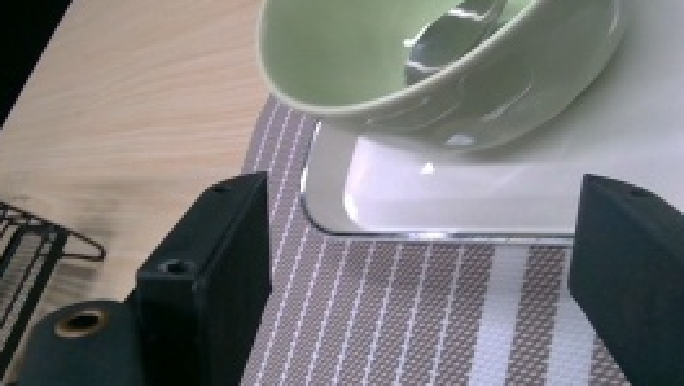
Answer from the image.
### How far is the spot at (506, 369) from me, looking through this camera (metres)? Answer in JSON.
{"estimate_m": 0.159}

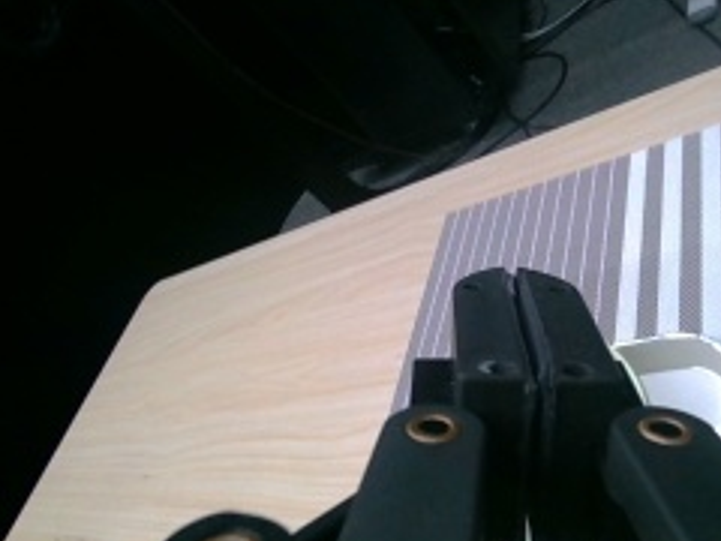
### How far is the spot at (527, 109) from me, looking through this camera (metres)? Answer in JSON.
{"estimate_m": 1.794}

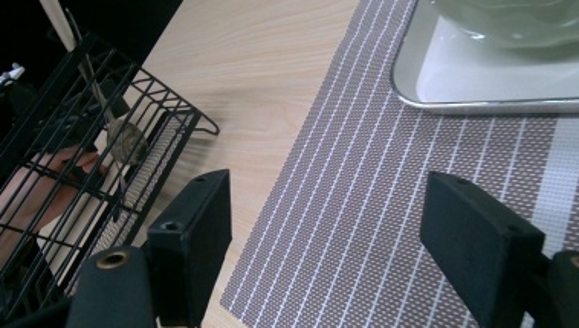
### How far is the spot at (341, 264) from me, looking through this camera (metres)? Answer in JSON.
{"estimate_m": 0.174}

